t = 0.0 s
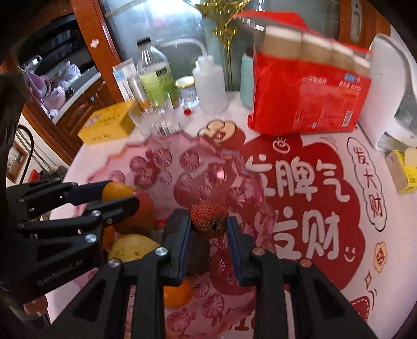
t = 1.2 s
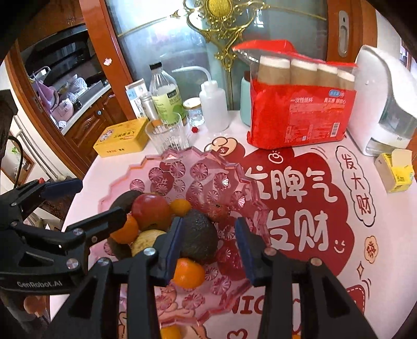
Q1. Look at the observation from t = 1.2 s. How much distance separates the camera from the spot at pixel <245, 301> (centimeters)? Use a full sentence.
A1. Looking through the camera, the spot at pixel <245, 301> is about 17.7 cm away.

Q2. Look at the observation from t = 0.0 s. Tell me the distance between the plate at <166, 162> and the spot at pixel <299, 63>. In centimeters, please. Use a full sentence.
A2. The distance separating the plate at <166, 162> and the spot at pixel <299, 63> is roughly 24.4 cm.

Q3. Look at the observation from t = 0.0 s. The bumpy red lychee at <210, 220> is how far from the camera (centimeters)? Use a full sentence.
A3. From where the picture was taken, the bumpy red lychee at <210, 220> is about 11.5 cm away.

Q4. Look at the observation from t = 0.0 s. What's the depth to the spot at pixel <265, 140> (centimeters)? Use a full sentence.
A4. The spot at pixel <265, 140> appears at a camera distance of 27.4 cm.

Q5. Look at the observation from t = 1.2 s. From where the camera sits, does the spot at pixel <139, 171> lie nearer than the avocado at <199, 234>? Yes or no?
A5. No

